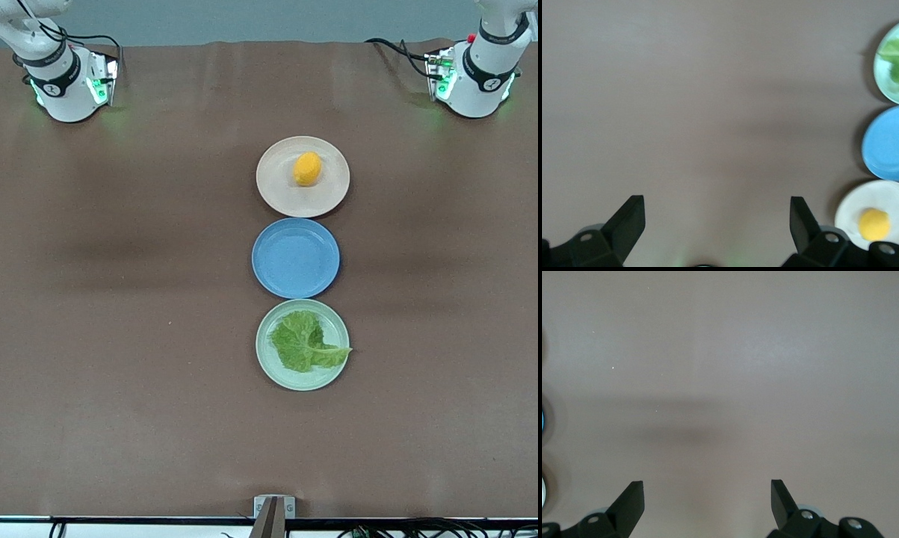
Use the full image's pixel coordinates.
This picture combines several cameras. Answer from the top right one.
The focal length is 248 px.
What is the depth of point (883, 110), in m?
0.612
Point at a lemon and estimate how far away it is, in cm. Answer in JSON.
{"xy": [875, 223], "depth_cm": 64.8}
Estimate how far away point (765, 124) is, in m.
0.603
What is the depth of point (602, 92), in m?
0.564
